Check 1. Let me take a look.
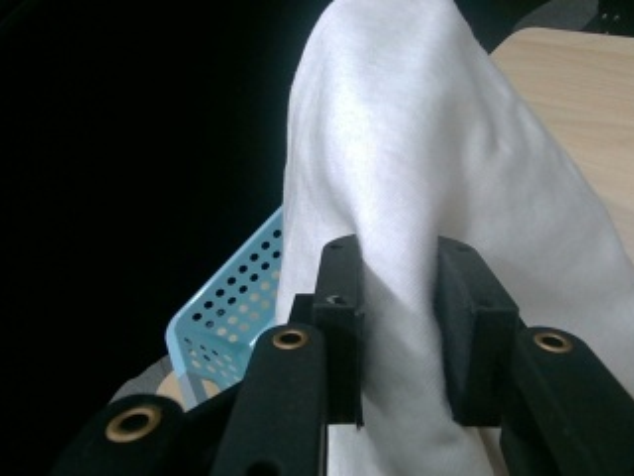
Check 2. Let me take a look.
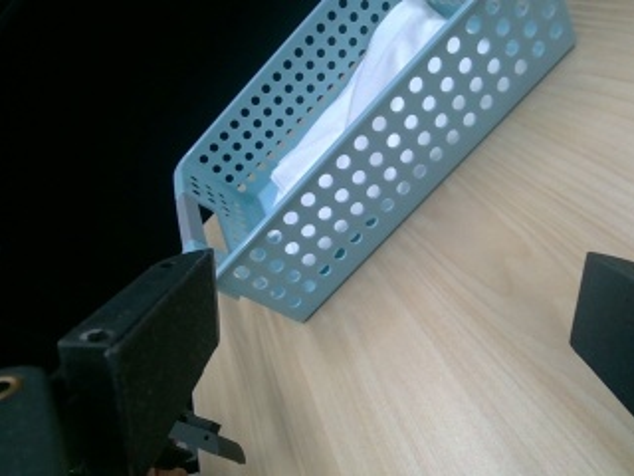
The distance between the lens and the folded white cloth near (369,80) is 14.1 inches.
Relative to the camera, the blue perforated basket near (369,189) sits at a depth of 10.7 inches.
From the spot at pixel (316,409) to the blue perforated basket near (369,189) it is 5.5 inches.
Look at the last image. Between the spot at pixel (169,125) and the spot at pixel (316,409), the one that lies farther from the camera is the spot at pixel (169,125).
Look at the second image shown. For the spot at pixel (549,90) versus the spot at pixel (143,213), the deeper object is the spot at pixel (143,213).
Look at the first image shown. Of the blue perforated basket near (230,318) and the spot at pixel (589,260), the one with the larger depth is the blue perforated basket near (230,318).
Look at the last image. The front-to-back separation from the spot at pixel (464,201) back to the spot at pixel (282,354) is 1.7 inches.
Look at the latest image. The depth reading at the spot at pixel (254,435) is 11.3 inches.
